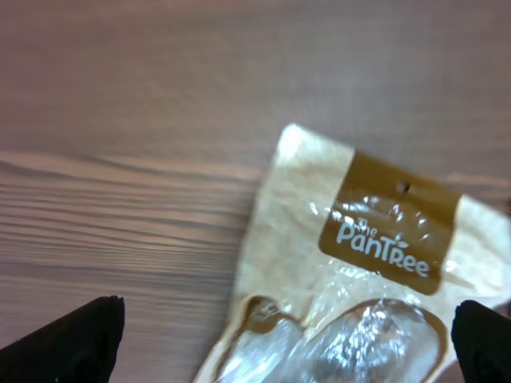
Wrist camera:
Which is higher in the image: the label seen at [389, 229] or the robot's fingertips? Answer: the label seen at [389, 229]
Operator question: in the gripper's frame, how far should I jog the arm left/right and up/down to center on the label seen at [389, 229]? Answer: 5.6 cm to the right / 3.0 cm down
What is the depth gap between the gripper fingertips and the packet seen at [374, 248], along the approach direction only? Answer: approx. 8.9 cm
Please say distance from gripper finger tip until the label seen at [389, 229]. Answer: approx. 11.7 cm
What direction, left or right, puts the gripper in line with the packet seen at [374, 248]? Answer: right
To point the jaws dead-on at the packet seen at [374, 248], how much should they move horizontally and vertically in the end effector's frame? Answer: 4.6 cm to the right / 3.7 cm down
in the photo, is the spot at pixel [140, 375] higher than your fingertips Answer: no
